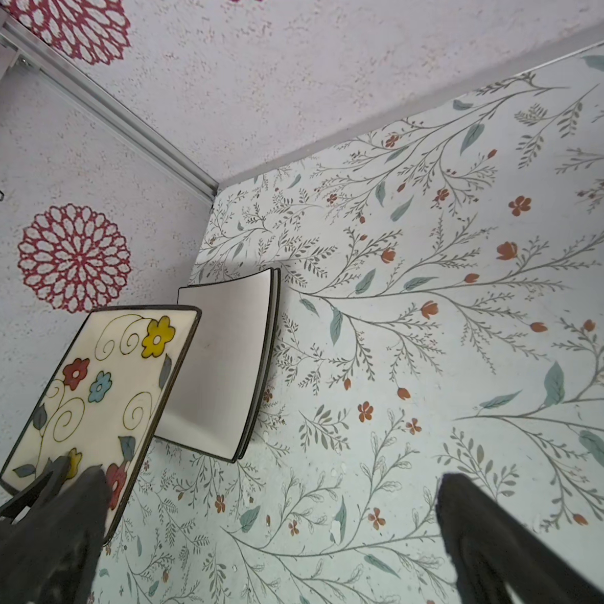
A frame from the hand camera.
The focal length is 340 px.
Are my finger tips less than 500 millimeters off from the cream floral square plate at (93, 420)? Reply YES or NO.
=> YES.
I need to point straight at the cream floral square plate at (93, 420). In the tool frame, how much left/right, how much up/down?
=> 194 millimeters left, 190 millimeters down.
